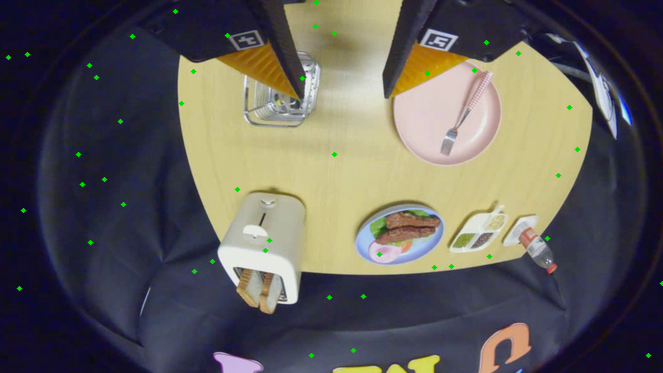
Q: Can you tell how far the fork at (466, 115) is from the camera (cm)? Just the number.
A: 27.3
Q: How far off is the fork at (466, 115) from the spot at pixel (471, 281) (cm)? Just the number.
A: 72.9
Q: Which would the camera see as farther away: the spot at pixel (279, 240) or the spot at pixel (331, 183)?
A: spot at pixel (331, 183)
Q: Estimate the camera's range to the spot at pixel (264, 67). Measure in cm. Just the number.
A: 9.2
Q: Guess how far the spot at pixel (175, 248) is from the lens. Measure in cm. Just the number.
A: 64.6
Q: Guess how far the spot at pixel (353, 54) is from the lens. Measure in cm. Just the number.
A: 24.0
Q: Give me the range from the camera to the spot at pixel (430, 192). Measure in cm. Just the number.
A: 39.0
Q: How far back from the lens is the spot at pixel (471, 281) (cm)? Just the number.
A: 58.0
